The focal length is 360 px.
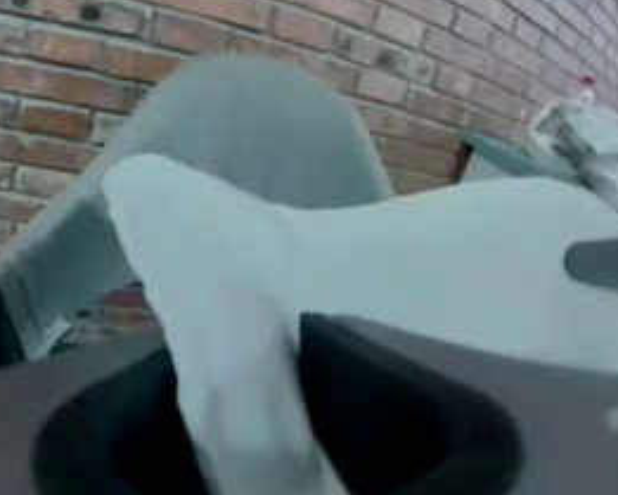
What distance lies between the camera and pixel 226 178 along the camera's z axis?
39.3 centimetres

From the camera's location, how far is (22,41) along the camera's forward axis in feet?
1.16

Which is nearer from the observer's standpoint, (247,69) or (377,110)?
(247,69)

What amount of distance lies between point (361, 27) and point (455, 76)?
26.3 centimetres

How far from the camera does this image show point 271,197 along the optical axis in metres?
0.43

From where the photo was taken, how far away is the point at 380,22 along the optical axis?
546 mm

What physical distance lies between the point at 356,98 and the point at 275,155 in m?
0.29

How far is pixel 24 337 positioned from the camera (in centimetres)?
21.4

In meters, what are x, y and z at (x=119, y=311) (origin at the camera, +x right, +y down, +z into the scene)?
(-0.390, 0.150, 0.703)

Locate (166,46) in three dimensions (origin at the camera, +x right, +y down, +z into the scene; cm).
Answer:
(-21.1, -29.4, 44.3)

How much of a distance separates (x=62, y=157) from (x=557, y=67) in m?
1.17

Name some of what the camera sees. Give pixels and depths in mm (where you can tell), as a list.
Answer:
- chair [235,131]: 374 mm
- white cushion [268,382]

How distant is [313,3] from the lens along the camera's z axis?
0.48 meters

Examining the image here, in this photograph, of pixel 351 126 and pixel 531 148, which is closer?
pixel 351 126

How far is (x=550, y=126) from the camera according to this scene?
630 mm

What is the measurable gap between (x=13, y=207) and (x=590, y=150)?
1.01 metres

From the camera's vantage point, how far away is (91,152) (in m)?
0.49

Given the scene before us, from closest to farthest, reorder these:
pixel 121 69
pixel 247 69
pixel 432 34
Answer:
1. pixel 247 69
2. pixel 121 69
3. pixel 432 34
